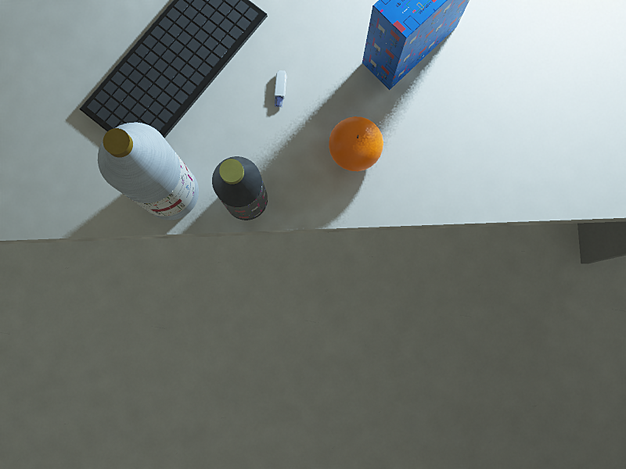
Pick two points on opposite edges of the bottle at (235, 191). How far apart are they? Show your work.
Physical size ≈ 6.1 cm
Endpoints: (221, 201), (260, 175)
Size in pixels = √((260 − 221)² + (201 − 175)²) = 47 px
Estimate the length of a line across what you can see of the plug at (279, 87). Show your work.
Physical size ≈ 5.7 cm
Endpoints: (278, 106), (281, 70)
Size in pixels = √((281 − 278)² + (106 − 70)²) = 36 px
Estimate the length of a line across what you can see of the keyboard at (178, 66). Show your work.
Physical size ≈ 13.0 cm
Endpoints: (142, 35), (205, 89)
Size in pixels = √((205 − 142)² + (89 − 35)²) = 83 px
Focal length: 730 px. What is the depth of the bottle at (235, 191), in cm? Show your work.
Distance = focal length × physical size / size in pixels = 730 × 6.1 / 47 = 94.7 cm
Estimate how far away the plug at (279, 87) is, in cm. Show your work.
Distance = focal length × physical size / size in pixels = 730 × 5.7 / 36 = 115.6 cm
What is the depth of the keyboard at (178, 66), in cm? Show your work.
Distance = focal length × physical size / size in pixels = 730 × 13.0 / 83 = 114.3 cm
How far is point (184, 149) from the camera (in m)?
1.13
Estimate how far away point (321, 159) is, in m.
1.13
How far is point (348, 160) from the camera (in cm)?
106.6
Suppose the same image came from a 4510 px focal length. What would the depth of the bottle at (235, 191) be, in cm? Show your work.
Distance = focal length × physical size / size in pixels = 4510 × 6.1 / 47 = 585.3 cm
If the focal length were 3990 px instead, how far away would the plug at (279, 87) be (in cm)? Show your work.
Distance = focal length × physical size / size in pixels = 3990 × 5.7 / 36 = 631.8 cm
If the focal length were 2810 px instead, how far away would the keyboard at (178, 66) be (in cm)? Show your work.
Distance = focal length × physical size / size in pixels = 2810 × 13.0 / 83 = 440.1 cm
